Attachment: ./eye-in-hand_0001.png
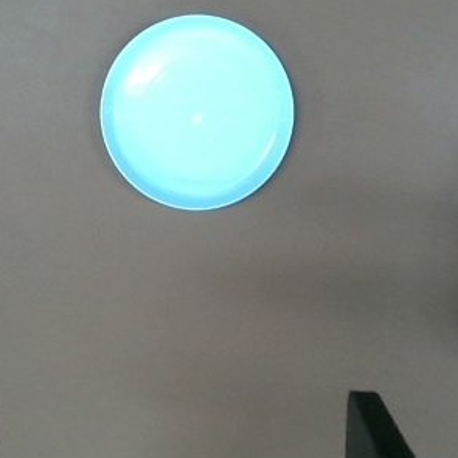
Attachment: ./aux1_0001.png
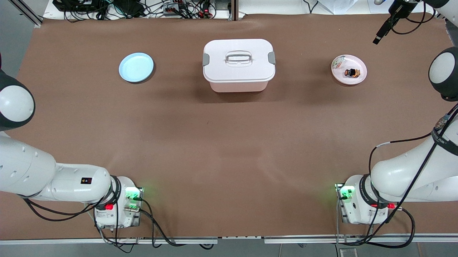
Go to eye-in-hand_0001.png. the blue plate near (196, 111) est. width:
19 centimeters
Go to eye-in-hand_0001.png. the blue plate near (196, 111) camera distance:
59 centimeters
